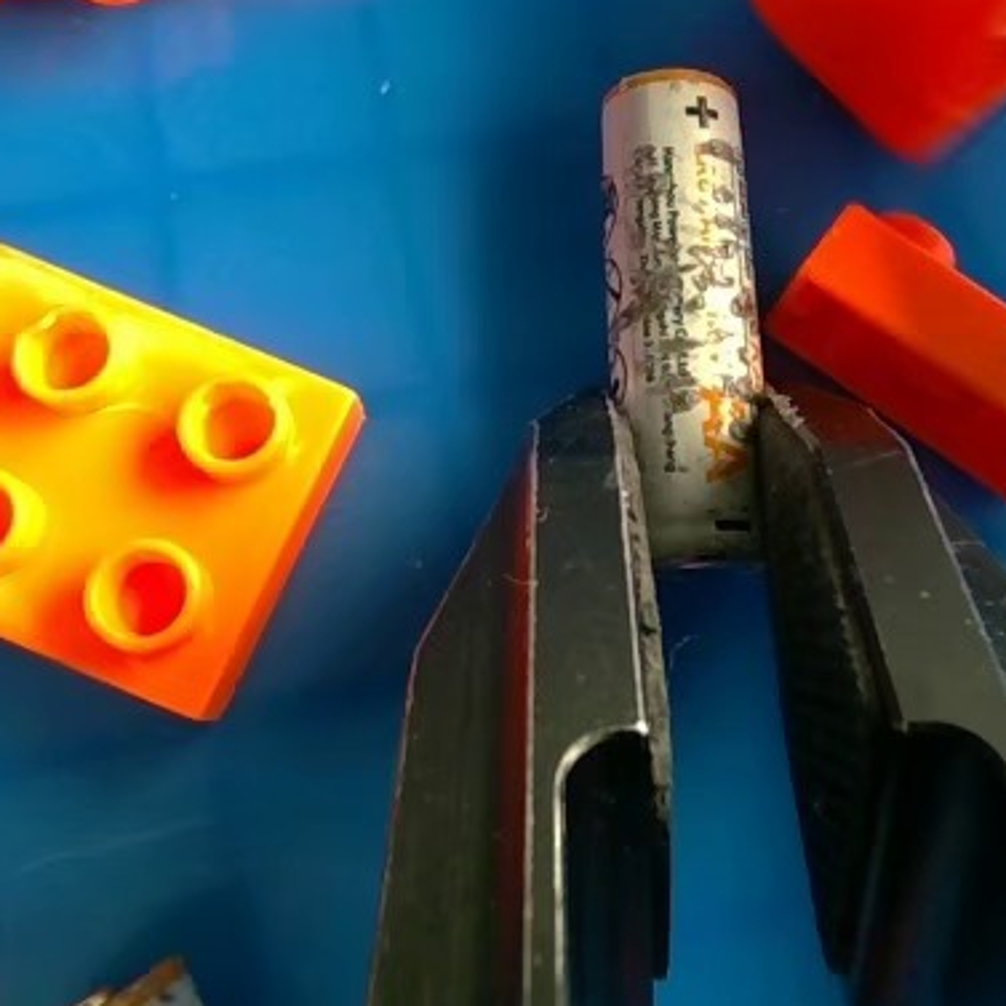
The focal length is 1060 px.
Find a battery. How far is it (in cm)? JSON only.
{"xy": [676, 297], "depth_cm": 9.2}
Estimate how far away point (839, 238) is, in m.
0.10
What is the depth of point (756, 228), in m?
0.11
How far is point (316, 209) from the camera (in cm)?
10.8
